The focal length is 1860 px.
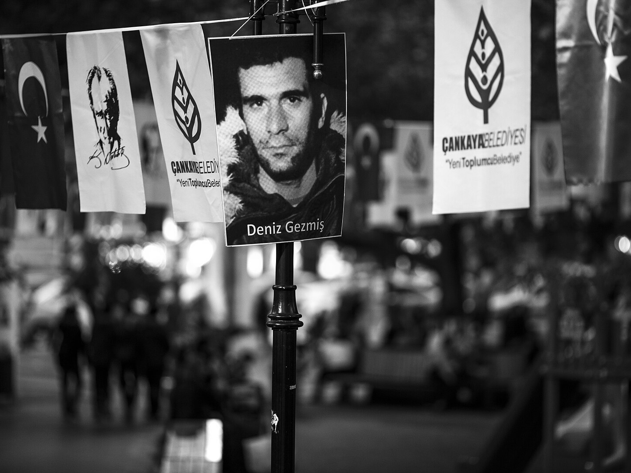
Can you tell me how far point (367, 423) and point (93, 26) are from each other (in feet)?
40.0

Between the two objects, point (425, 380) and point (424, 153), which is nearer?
point (424, 153)

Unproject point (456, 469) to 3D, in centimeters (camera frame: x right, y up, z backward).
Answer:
(186, -308, -2458)

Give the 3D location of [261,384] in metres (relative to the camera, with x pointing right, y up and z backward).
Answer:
(-0.84, -2.30, -28.89)

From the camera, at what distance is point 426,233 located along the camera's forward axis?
4435cm

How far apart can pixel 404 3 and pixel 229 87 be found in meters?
25.3

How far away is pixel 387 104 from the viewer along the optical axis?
1473 inches

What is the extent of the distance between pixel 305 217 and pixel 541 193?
14070mm

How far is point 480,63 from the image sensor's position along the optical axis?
35.7 ft

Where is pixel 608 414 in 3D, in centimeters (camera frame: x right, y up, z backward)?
(377, -229, -2391)

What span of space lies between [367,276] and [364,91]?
26.6 metres

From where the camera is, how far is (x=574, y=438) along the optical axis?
24.1m

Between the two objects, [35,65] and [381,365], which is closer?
[35,65]

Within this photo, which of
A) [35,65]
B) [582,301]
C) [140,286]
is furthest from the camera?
[140,286]

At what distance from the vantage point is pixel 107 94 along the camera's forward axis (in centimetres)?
1240

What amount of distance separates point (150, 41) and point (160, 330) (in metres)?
20.4

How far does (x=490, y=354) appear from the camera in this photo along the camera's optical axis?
38.7 meters

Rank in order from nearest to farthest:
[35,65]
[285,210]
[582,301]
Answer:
[285,210] → [35,65] → [582,301]

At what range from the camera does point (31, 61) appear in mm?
13175

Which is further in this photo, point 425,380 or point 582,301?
point 425,380

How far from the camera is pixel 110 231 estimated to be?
1428 inches

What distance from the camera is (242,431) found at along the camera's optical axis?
19608mm

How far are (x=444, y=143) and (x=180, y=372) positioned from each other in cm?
1261
